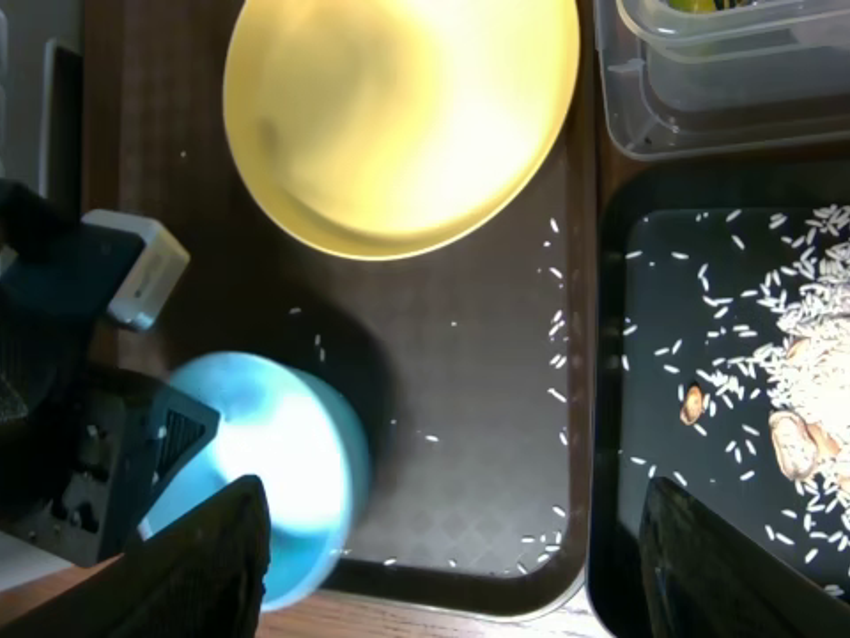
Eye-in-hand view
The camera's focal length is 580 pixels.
[request] Does the black tray @ (649, 293) lie on the left-hand or right-hand side of the gripper?
[reply] Right.
[request] If the hand keeps moving straight where it points, how far until the fingertips are level with the black tray @ (649, 293)?
[reply] 165 mm.
